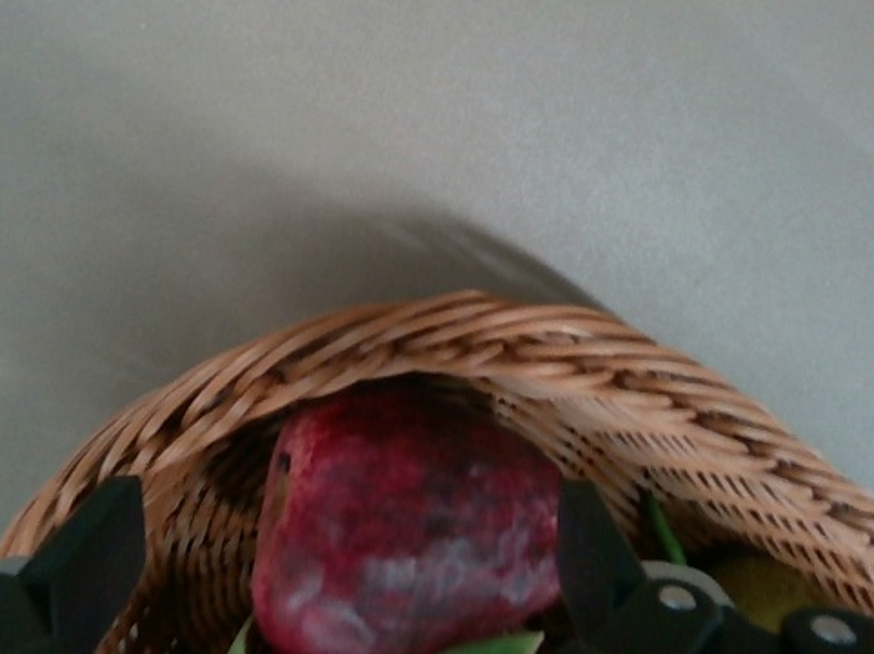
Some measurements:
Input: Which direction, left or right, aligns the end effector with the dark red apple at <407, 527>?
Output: right
